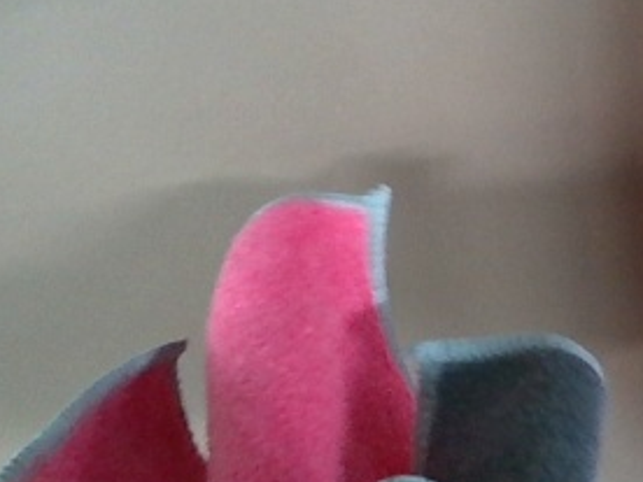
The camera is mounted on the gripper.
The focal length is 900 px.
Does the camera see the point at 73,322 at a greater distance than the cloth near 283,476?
Yes

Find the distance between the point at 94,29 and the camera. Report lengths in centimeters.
31.1 cm

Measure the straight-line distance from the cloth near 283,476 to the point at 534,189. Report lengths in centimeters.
18.5 cm

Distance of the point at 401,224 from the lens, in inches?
13.4 in

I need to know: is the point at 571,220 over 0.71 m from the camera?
No

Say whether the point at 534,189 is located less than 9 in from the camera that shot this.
No

